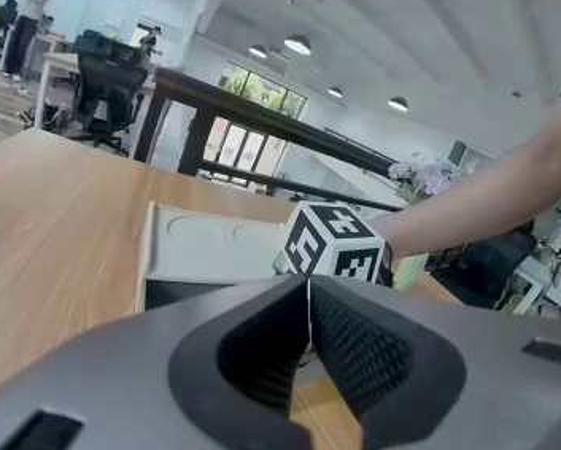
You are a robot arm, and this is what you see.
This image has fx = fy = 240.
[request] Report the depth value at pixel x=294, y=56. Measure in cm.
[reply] 520.2 cm
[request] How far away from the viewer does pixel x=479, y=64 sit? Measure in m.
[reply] 3.010 m
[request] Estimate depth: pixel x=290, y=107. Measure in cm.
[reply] 599.4 cm
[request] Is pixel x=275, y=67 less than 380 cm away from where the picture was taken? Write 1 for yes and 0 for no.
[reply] 0
